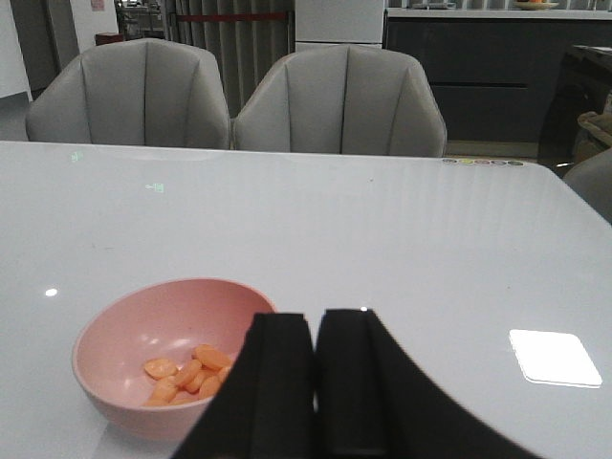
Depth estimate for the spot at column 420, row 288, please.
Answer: 48 cm
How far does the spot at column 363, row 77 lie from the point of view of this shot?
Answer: 112 cm
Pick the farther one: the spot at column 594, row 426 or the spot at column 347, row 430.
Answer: The spot at column 594, row 426
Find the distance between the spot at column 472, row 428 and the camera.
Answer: 7 cm
